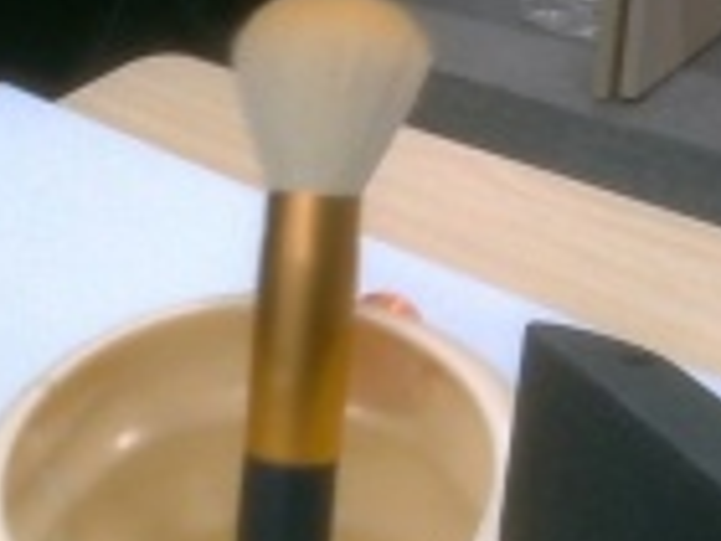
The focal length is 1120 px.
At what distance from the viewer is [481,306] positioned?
0.37 metres

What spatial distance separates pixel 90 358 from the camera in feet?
0.67

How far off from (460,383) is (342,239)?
1.25 inches

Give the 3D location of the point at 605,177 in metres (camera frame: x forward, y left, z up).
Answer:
(1.799, -0.351, 0.136)

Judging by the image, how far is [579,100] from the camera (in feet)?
6.51

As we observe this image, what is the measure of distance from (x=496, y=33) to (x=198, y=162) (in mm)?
1782

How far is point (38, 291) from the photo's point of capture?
1.258 ft

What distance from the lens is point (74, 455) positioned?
208mm

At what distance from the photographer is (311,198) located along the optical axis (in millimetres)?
188

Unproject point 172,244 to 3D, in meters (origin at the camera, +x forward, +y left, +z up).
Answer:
(0.404, 0.069, 0.009)

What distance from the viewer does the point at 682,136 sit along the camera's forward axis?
1874 mm

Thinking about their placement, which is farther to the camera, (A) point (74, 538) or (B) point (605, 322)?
(B) point (605, 322)

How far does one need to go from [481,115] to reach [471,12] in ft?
1.27

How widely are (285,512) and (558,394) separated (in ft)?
0.34

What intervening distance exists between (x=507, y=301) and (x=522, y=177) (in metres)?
0.12

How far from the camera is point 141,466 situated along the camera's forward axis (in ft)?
0.73

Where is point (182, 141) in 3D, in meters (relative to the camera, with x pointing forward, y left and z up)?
(0.500, 0.080, 0.058)

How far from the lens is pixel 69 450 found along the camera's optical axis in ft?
0.68

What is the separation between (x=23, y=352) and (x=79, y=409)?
159 mm
